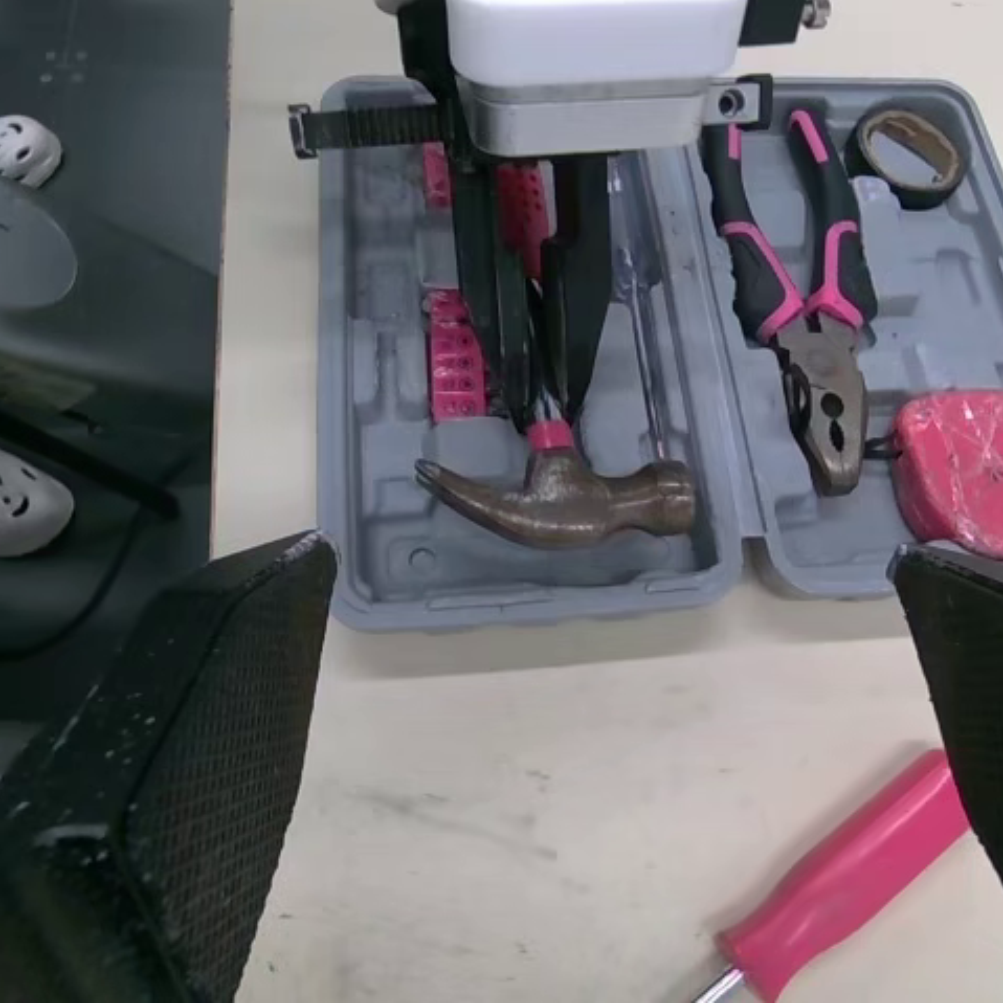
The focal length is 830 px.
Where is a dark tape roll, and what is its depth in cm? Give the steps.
Position in the image: (899, 124)
Edges: (856, 125), (955, 189)
Span in the image = sqrt((955 - 856)**2 + (189 - 125)**2) = 118 px
True span ~ 4.4 cm
Depth = focal length * true span / span in the image = 830 * 4.4 / 118 = 30.9 cm
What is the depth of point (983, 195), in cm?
30.1
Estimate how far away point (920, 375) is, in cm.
27.0
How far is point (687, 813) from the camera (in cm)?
23.0
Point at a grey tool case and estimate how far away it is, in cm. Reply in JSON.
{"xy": [983, 310], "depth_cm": 28.8}
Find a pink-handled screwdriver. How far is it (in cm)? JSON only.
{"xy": [903, 830], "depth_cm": 21.7}
